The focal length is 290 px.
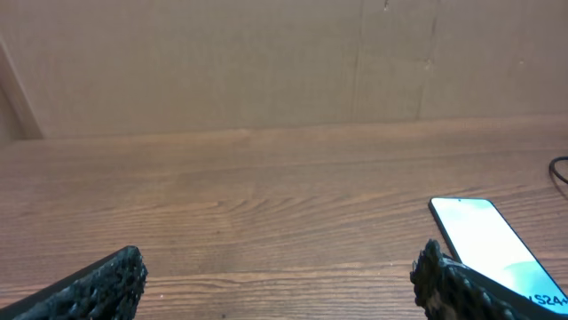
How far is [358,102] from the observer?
608mm

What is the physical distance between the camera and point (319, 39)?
1.791ft

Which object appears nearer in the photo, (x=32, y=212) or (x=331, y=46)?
(x=32, y=212)

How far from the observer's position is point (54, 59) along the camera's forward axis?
537 millimetres

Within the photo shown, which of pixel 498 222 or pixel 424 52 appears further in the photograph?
pixel 424 52

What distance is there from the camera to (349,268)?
0.297 meters

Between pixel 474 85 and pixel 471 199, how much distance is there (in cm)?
34.9

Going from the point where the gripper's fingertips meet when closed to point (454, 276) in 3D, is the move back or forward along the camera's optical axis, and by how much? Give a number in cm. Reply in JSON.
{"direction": "back", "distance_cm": 1.8}

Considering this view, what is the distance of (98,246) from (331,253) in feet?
0.890

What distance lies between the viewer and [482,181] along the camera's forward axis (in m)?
0.420

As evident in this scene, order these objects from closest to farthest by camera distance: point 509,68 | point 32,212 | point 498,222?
point 498,222, point 32,212, point 509,68

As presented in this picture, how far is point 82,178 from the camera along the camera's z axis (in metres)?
0.472

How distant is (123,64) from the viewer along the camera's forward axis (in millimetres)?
549

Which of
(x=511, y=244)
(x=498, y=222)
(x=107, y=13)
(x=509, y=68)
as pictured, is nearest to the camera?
(x=511, y=244)

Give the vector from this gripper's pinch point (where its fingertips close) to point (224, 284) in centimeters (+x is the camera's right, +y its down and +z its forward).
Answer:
(-5.9, 8.9, 19.0)

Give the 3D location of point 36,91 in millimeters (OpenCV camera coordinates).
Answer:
(-491, -137, 565)

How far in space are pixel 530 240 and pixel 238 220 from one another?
33.7cm

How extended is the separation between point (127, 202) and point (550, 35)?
82.0cm

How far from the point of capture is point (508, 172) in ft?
1.429

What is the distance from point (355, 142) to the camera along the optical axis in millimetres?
544

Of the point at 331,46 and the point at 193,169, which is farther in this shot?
the point at 331,46

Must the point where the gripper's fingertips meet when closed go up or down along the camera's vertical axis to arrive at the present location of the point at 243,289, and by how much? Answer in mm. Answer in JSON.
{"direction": "down", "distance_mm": 92}

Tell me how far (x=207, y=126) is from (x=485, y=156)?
52.6cm

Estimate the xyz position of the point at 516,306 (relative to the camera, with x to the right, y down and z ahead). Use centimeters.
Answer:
(4.9, 3.1, 6.0)

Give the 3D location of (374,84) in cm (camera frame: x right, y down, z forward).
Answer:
(18.5, -15.5, 59.2)

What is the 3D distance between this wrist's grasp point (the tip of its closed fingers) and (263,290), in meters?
0.206

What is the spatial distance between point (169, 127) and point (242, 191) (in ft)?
0.959
